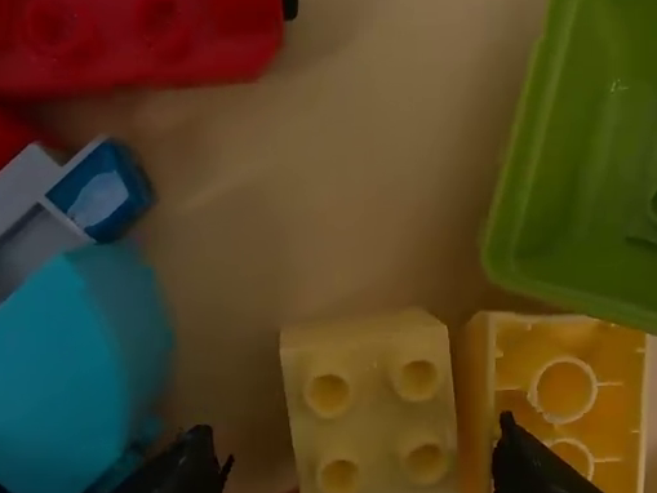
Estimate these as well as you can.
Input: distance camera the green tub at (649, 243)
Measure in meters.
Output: Looks like 0.101 m.
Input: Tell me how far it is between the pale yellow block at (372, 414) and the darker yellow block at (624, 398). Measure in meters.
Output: Roughly 0.052 m in a straight line.
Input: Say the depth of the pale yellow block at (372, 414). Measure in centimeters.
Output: 9.6 cm.
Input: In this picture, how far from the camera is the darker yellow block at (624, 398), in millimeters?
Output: Somewhere near 99 mm.
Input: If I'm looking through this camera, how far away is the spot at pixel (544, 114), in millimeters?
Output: 99 mm from the camera.
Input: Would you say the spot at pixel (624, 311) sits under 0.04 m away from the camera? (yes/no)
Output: no
